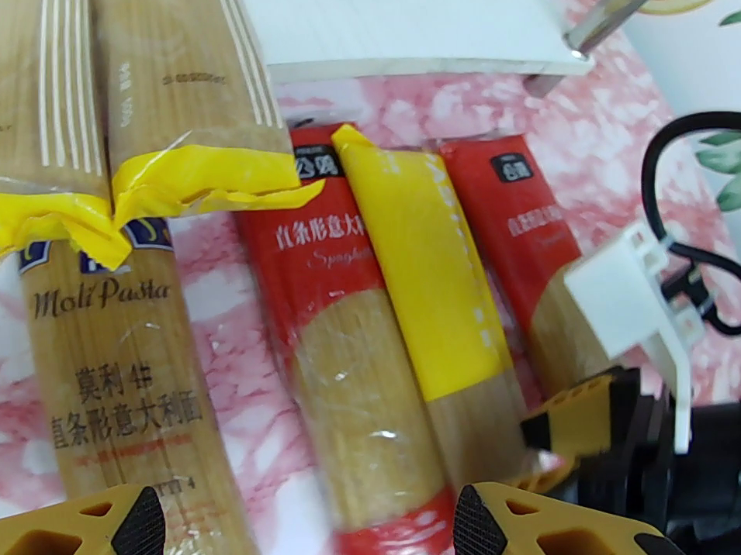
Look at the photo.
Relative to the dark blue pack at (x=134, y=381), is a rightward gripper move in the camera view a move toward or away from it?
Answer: away from
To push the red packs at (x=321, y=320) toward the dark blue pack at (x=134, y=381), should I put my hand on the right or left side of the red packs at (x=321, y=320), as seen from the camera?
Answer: right
